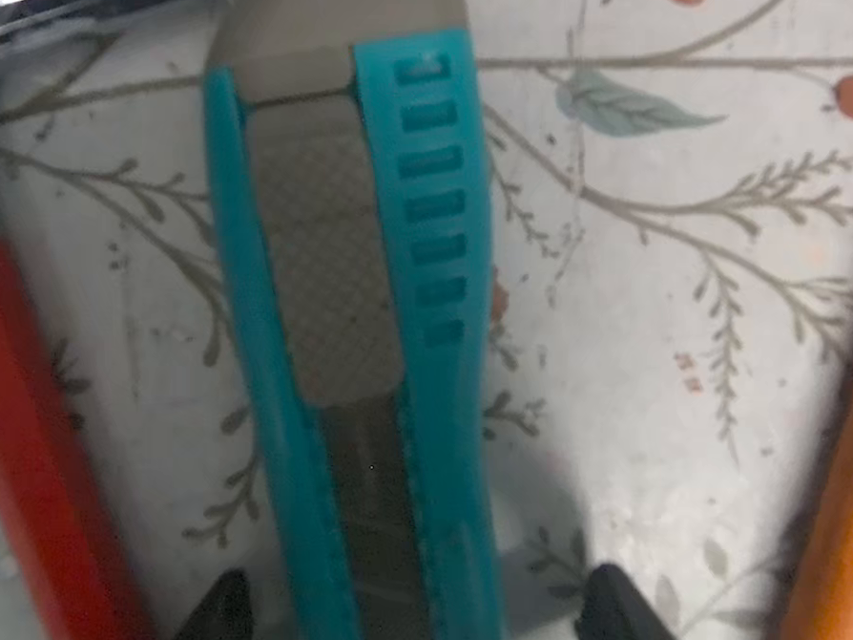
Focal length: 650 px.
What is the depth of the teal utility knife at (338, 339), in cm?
8.1
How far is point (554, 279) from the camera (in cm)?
9.3
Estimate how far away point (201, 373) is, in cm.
9.3
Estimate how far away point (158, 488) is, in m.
0.095
